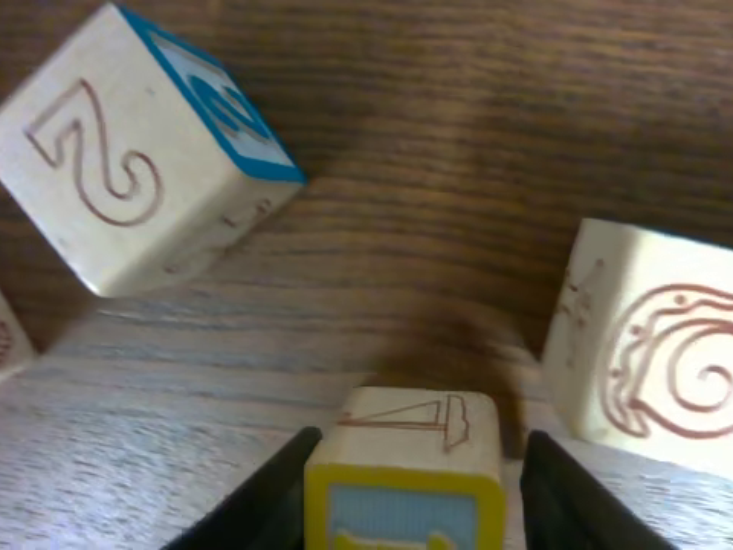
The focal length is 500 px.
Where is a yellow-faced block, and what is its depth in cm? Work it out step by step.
Location: (403, 466)
Opposite edges: (306, 467), (501, 467)
Size in the image = 501 - 306 = 195 px
True size ~ 3.0 cm
Depth = focal length * true size / size in the image = 500 * 3.0 / 195 = 7.7 cm
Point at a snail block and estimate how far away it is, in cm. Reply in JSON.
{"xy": [686, 359], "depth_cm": 6.6}
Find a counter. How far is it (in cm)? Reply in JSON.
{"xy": [440, 199], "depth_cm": 9.8}
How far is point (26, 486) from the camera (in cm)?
11.7
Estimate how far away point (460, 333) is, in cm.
10.1
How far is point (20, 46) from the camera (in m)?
0.10
